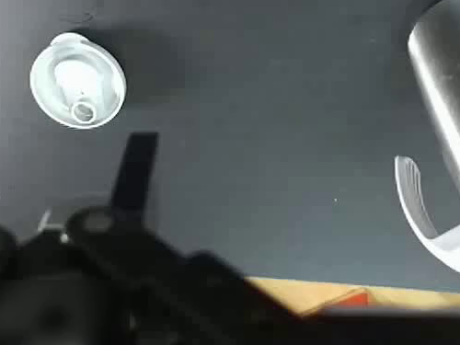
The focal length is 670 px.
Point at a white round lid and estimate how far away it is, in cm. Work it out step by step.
Position in the image: (78, 82)
Edge pixels: (43, 49), (112, 118)
Apparent size = √((112 - 43)² + (118 - 49)²) = 98 px
Physical size ≈ 8.9 cm
Distance from the camera = focal length · physical size / apparent size = 670 · 8.9 / 98 = 60.8 cm
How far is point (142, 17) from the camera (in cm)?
59.5
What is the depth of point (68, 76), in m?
0.622
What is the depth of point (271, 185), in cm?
69.1
